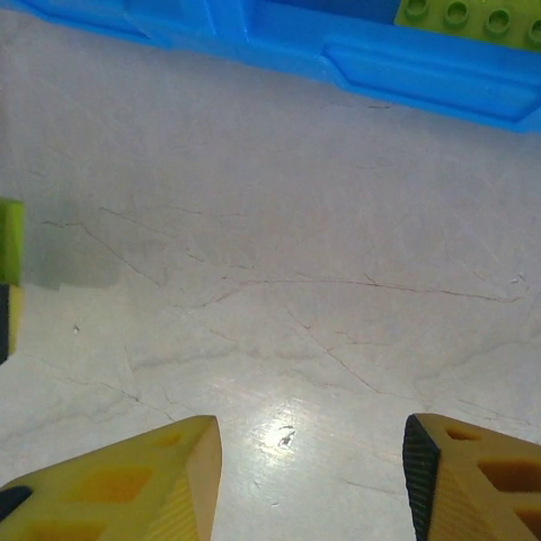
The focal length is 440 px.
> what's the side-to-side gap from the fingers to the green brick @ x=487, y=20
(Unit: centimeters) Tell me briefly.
Should be 6.7 centimetres right.
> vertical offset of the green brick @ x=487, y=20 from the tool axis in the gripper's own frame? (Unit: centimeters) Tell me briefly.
Go 8.5 centimetres up.
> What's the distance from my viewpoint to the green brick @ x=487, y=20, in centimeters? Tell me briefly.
It's roughly 16.8 centimetres from the lens.
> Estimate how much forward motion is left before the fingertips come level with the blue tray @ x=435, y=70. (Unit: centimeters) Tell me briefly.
8.5 centimetres ahead.
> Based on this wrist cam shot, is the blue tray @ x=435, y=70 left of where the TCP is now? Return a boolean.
False
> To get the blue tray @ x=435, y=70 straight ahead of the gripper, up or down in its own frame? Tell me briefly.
The gripper should go up.
